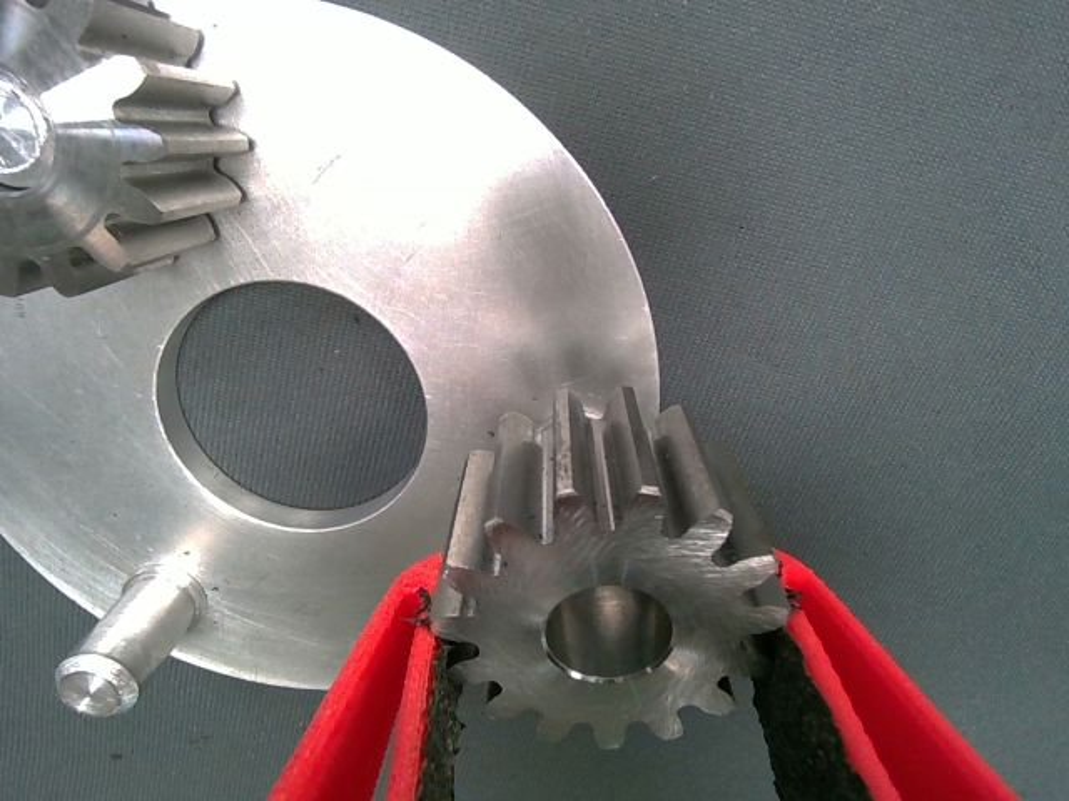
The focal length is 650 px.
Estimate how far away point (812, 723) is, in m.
0.068
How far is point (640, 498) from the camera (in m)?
0.068
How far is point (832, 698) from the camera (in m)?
0.066
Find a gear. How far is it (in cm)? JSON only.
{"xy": [610, 583], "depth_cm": 7.2}
